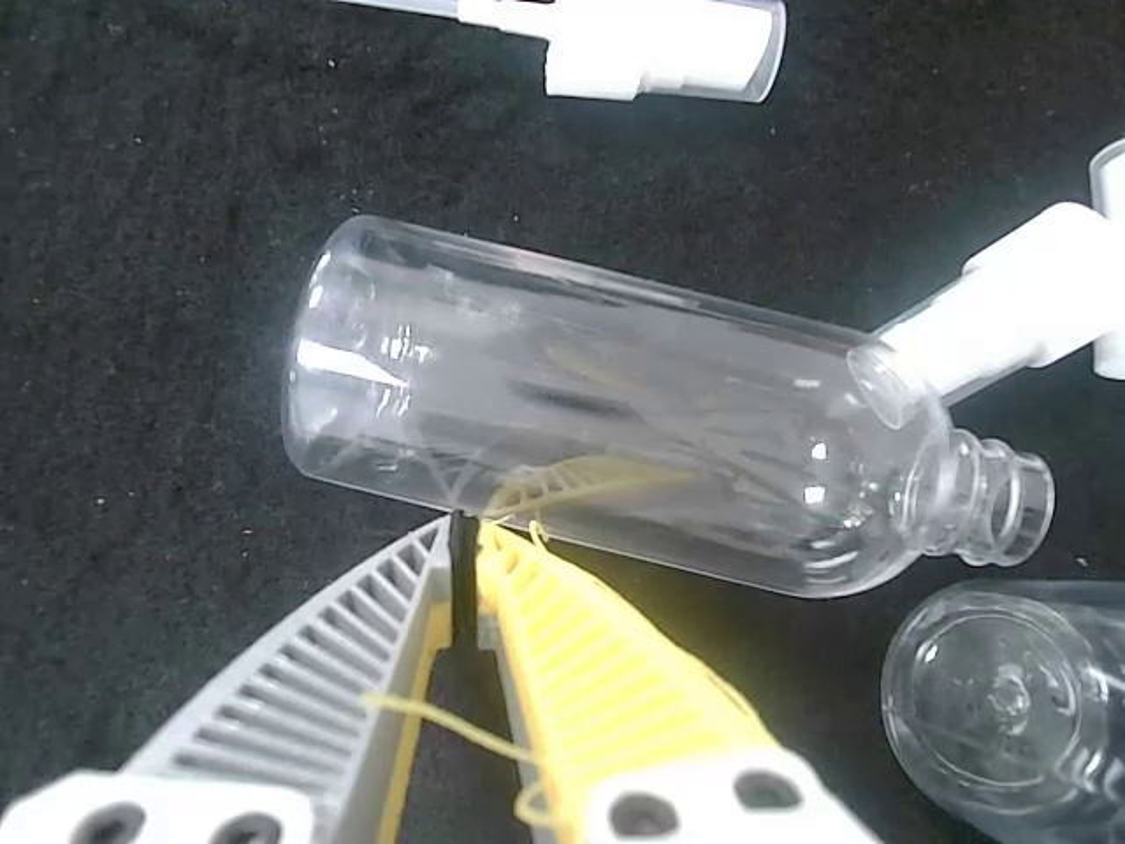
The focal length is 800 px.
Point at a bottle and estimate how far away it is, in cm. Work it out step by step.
Position in the image: (696, 431)
Edge pixels: (294, 333), (1049, 519)
Apparent size = sqrt((1049 - 294)^2 + (519 - 333)^2) = 778 px
Physical size: about 11.9 cm
Distance = focal length * physical size / apparent size = 800 * 11.9 / 778 = 12.2 cm
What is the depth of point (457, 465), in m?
0.125
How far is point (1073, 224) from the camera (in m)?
0.136
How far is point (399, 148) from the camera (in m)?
0.170
